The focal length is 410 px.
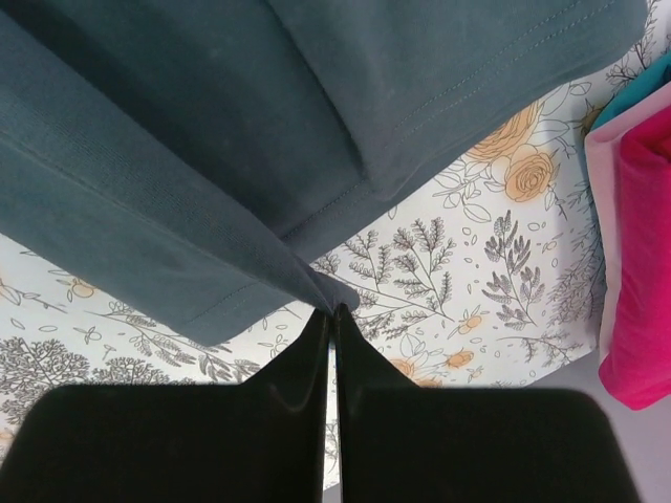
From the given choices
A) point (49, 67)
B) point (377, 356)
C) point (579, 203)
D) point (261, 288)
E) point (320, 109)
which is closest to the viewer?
point (377, 356)

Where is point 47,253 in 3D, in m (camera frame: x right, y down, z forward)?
(-0.120, -0.001, 0.170)

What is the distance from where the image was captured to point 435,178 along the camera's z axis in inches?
7.59

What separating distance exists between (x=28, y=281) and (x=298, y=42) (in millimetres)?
152

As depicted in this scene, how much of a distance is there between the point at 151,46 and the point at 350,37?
0.066 m

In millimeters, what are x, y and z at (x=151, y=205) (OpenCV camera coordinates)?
(-62, -17, 137)

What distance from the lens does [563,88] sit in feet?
0.589

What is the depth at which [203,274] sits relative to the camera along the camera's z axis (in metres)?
0.191

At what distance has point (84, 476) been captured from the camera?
0.096 ft

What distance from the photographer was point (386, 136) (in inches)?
6.33

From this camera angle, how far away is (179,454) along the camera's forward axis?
30 millimetres

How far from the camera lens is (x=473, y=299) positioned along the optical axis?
0.836 ft

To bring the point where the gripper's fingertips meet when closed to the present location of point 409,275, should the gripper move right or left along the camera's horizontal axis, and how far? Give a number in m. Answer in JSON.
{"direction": "right", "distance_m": 0.042}

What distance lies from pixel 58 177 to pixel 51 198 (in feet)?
0.034

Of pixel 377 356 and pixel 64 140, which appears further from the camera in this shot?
pixel 64 140

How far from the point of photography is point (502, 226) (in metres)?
0.222

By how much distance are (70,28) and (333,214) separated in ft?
0.368

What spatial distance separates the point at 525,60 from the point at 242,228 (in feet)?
0.425

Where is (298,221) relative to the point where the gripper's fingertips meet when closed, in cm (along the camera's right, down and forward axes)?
(-1.5, -3.5, 3.6)

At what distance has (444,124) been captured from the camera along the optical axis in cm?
17.0

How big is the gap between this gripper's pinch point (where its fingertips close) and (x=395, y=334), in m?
0.120

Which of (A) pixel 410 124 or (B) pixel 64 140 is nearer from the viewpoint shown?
(B) pixel 64 140

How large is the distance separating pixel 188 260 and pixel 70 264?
0.048m

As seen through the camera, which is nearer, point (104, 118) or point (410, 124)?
point (104, 118)

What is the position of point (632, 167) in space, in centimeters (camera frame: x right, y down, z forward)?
(10.9, -3.3, 14.9)

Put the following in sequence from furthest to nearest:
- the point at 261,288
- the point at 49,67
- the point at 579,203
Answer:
the point at 579,203, the point at 261,288, the point at 49,67

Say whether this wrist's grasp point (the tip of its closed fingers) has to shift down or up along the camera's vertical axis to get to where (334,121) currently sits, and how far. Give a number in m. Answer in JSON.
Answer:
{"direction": "up", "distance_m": 0.072}
